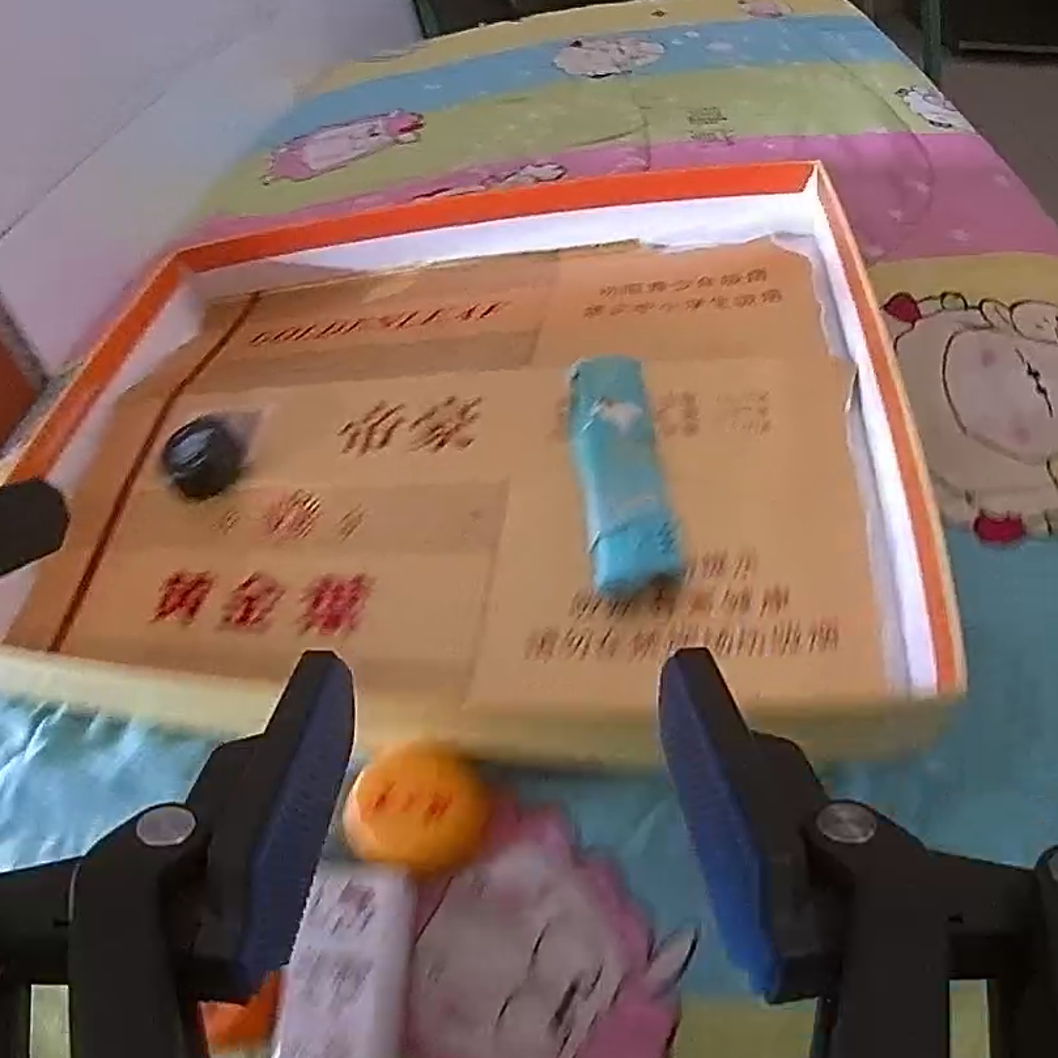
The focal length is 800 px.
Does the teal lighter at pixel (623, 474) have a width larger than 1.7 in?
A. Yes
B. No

B. No

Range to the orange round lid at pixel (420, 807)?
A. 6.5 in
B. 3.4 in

A. 6.5 in

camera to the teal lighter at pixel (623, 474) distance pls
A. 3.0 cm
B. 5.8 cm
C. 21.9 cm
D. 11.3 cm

C. 21.9 cm

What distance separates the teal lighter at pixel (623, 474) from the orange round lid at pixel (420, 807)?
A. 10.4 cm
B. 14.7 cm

A. 10.4 cm

